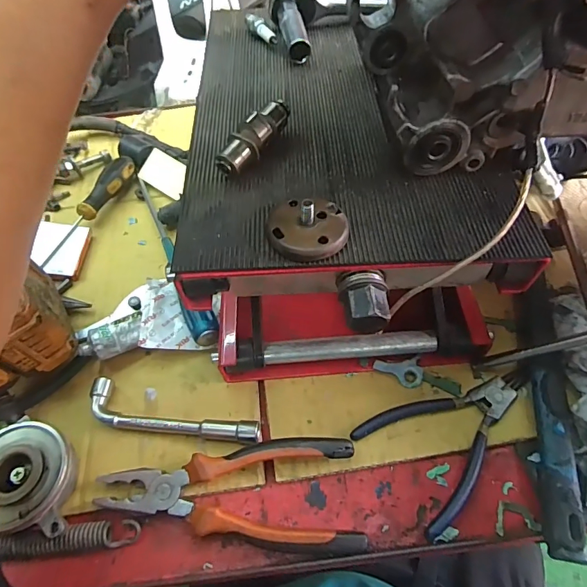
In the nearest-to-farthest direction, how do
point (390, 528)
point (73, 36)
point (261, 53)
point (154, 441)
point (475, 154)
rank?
point (73, 36) < point (475, 154) < point (390, 528) < point (154, 441) < point (261, 53)

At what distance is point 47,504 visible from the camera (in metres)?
0.302

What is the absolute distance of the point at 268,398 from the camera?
1.198 feet

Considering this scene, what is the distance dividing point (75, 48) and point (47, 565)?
348 mm

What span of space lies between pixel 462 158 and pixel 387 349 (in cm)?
16.3

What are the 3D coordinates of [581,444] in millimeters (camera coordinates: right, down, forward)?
(219, 115, 314)

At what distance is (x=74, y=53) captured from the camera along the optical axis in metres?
0.172

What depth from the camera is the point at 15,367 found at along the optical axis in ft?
1.095

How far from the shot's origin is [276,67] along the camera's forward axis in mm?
373

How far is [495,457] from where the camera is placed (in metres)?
0.330

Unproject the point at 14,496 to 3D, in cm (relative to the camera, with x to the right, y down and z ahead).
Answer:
(-20.1, 14.7, 29.9)

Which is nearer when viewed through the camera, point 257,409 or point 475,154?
point 475,154

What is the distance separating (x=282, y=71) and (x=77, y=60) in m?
0.232

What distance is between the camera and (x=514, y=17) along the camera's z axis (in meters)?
0.236

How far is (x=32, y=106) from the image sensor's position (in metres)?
0.170

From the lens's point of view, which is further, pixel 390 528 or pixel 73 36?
pixel 390 528

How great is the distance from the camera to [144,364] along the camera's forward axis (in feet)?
1.281

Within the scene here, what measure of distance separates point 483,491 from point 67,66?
37.4cm

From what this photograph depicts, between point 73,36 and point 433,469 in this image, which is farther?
point 433,469

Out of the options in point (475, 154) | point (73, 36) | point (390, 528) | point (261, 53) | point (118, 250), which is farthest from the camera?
point (118, 250)

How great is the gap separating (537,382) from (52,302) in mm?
421

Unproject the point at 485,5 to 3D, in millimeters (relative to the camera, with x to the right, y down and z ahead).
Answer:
(119, -178, 256)

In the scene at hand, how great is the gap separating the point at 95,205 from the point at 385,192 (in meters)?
0.362
